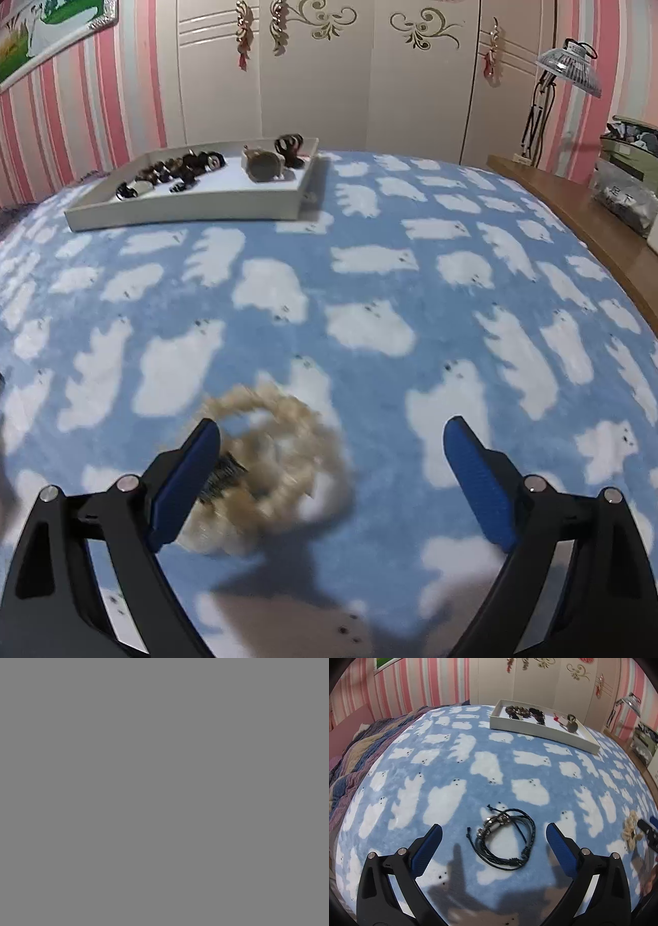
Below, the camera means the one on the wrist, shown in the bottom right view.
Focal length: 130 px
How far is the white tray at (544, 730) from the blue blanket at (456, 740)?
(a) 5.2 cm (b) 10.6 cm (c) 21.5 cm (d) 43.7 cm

(c)

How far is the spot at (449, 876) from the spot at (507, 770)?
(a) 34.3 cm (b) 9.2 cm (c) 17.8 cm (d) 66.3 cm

(c)

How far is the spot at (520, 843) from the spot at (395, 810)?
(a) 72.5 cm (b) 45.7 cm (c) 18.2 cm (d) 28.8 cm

(c)

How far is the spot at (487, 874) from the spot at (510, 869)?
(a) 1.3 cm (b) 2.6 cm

(b)

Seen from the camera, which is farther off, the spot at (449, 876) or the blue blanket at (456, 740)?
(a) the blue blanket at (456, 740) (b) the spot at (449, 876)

(a)

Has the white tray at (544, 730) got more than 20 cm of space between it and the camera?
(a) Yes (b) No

(a)

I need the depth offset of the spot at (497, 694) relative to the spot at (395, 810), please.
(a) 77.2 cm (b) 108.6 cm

(a)

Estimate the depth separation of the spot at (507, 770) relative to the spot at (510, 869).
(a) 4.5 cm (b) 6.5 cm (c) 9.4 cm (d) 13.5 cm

(c)

